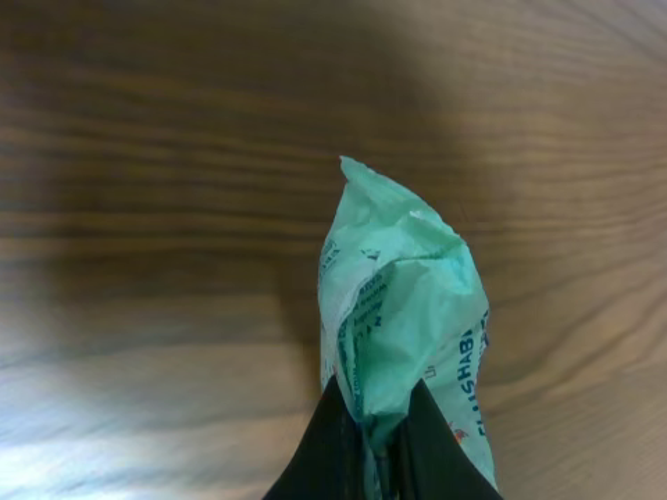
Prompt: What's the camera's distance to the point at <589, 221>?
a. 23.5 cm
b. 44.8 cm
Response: a.

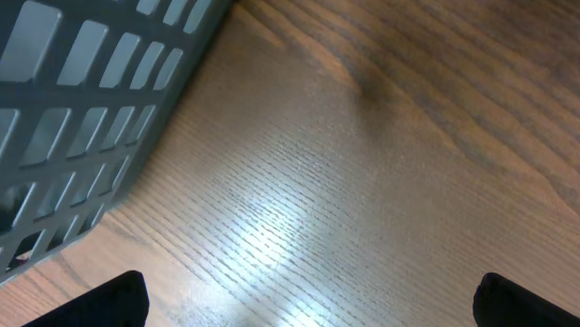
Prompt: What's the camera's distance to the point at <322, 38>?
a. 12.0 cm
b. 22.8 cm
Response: b.

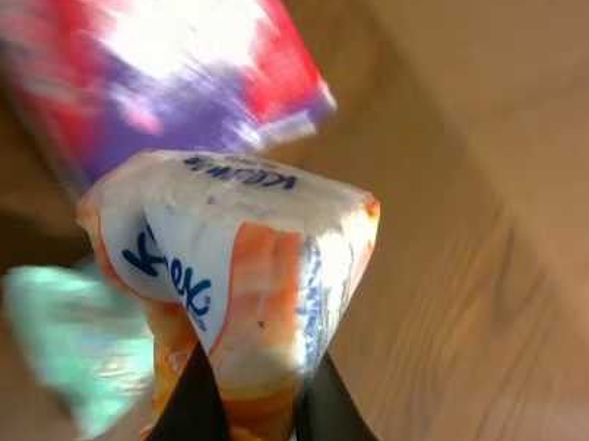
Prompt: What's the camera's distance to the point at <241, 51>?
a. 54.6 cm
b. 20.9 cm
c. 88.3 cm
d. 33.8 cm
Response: b.

